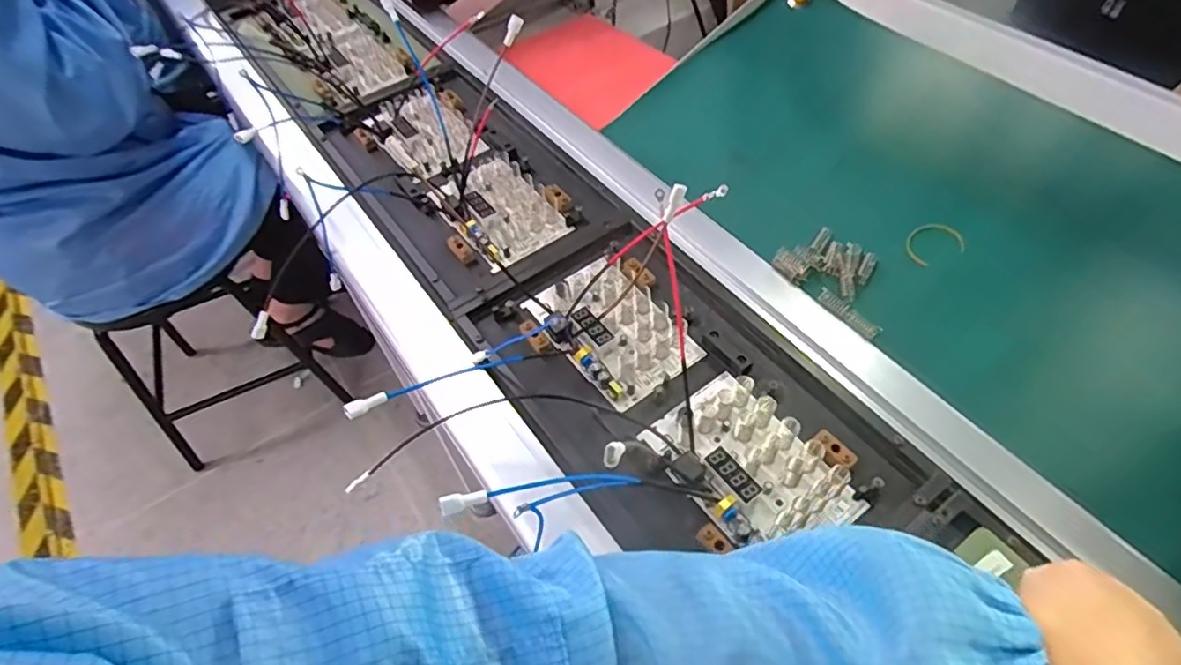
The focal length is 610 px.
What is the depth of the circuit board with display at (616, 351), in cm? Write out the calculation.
Edge pixels: (568, 276), (655, 393)
True span ≈ 11.9 cm
Span in pixels = √((655 - 568)² + (393 - 276)²) = 146 px
Depth = focal length · true span / span in pixels = 610 · 11.9 / 146 = 49.7 cm
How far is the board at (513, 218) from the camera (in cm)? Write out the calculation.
Edge pixels: (488, 161), (537, 250)
True span ≈ 10.0 cm
Span in pixels = √((537 - 488)² + (250 - 161)²) = 102 px
Depth = focal length · true span / span in pixels = 610 · 10.0 / 102 = 59.8 cm
